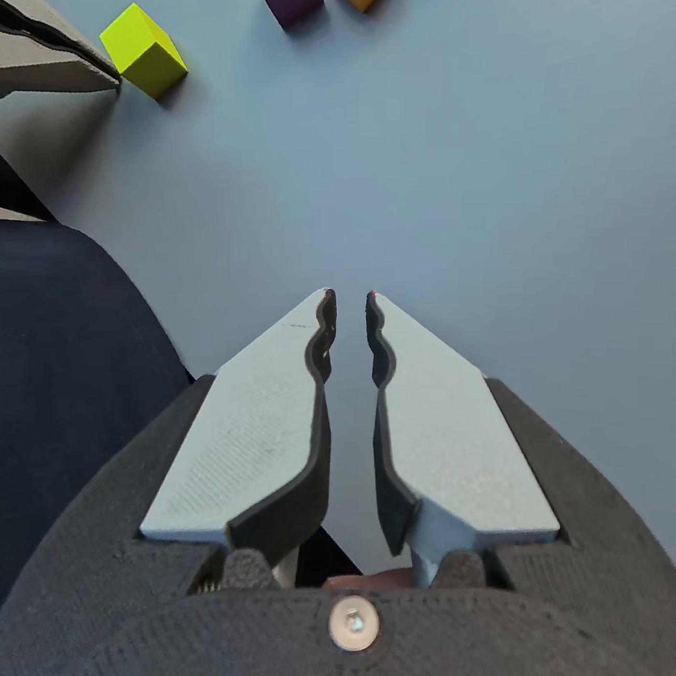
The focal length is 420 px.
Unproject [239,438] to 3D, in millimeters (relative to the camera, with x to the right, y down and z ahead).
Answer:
(-19, 19, 80)

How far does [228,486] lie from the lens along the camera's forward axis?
0.071 metres

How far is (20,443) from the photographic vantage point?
0.542 feet

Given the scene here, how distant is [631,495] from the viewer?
0.567 feet

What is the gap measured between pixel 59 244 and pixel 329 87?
0.169 m

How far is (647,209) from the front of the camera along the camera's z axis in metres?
0.170

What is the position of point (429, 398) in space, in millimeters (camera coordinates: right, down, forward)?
(20, 13, 89)

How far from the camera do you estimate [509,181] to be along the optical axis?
186 millimetres

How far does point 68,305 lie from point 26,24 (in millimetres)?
140

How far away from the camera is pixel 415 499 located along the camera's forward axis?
6.8 centimetres

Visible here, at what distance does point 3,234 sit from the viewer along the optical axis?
0.705ft

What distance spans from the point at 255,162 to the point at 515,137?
129mm

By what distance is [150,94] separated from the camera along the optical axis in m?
0.234

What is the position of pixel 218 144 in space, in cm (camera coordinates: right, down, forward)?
(-6.4, -10.5, 22.8)

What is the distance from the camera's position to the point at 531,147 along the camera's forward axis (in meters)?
0.183
